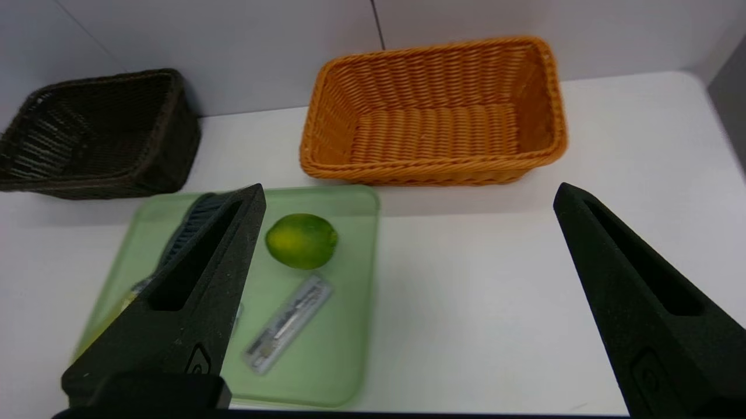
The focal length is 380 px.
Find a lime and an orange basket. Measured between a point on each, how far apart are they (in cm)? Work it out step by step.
Lime: at (301, 236), depth ≈ 41.8 cm
Orange basket: at (433, 115), depth ≈ 53.6 cm
Gap in the image plane ≈ 23.2 cm
Depth gap = 53.6 - 41.8 = 11.8 cm
Straight-line distance = √(gap in the image plane² + depth gap²) = √(23.2² + 11.8²) = 26.0 cm
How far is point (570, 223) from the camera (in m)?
0.107
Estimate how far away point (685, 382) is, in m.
0.063
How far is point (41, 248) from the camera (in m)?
0.583
